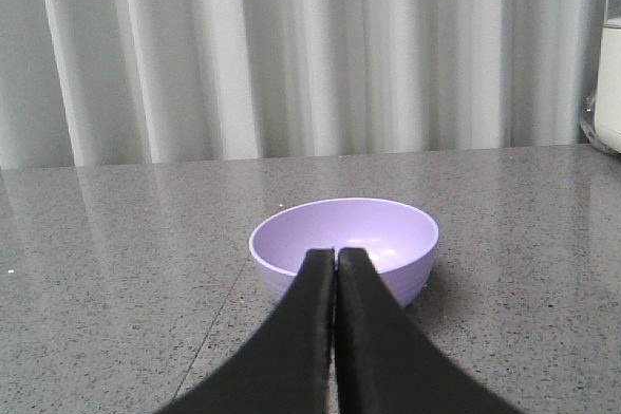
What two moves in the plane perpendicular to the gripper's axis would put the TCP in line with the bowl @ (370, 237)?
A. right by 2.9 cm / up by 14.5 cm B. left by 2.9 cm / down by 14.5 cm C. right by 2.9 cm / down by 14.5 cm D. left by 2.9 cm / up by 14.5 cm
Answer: C. right by 2.9 cm / down by 14.5 cm
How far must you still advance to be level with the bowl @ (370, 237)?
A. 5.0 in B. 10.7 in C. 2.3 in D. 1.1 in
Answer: B. 10.7 in
